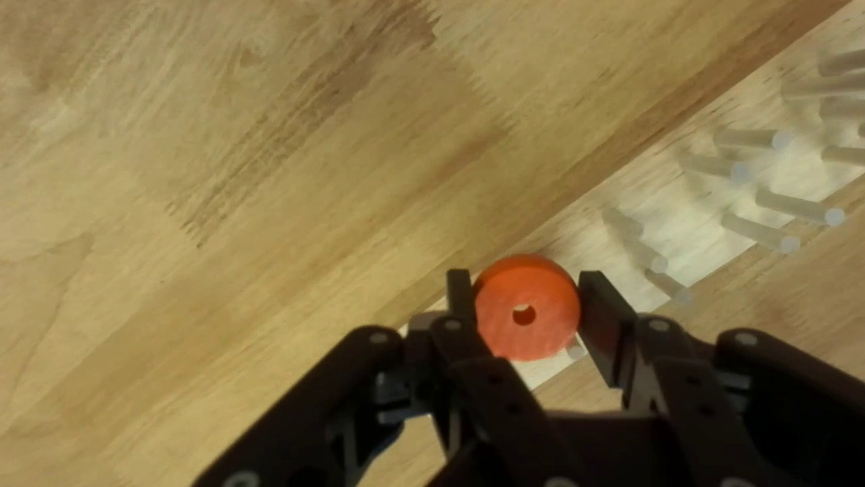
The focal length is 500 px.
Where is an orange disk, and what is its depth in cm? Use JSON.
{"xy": [528, 295], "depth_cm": 15.7}
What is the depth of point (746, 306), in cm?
20.2
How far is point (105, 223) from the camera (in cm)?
21.1
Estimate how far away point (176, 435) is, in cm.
23.2
